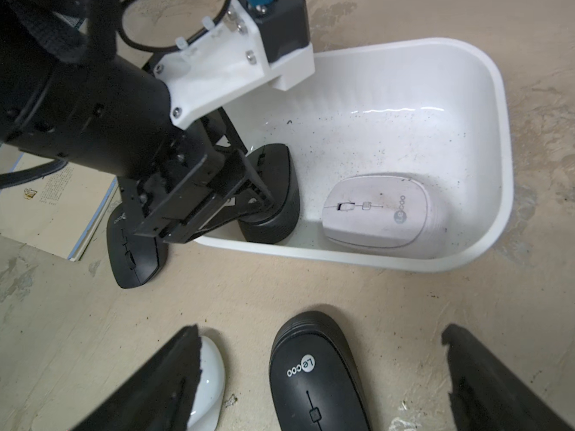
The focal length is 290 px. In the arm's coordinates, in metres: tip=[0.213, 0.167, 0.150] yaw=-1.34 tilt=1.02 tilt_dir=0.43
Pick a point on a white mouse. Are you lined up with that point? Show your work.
White mouse: at (202, 422)
Spot straight below the gripper: (383, 354)
Offset right in the image: about -0.140 m
Offset up in the image: about -0.043 m
Image right, in the arm's axes = (cos(yaw), sin(yaw)) = (cos(-1.34), sin(-1.34)) = (0.229, -0.973)
Image up, in the arm's axes = (-sin(yaw), cos(yaw)) = (0.973, 0.229)
Move = offset right * image right + offset up * image up = -0.140 * (0.229, -0.973) + (-0.043) * (0.973, 0.229) = (-0.074, 0.126) m
Goal = tip + move = (0.213, 0.167) + (-0.074, 0.126) = (0.139, 0.293) m
Distance to move = sqrt((-0.074)^2 + 0.126^2) = 0.146 m
Lined up (within 0.02 m)? 0.146 >= 0.02, so no
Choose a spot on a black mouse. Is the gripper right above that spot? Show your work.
Black mouse: at (314, 374)
Spot straight below the gripper: (383, 354)
Offset right in the image: about -0.042 m
Offset up in the image: about -0.011 m
Image right, in the arm's axes = (cos(yaw), sin(yaw)) = (cos(-1.34), sin(-1.34)) = (0.229, -0.973)
Image up, in the arm's axes = (-sin(yaw), cos(yaw)) = (0.973, 0.229)
Move = offset right * image right + offset up * image up = -0.042 * (0.229, -0.973) + (-0.011) * (0.973, 0.229) = (-0.020, 0.038) m
Goal = tip + move = (0.213, 0.167) + (-0.020, 0.038) = (0.193, 0.205) m
Distance to move = sqrt((-0.020)^2 + 0.038^2) = 0.043 m
Lined up (within 0.02 m)? 0.043 >= 0.02, so no
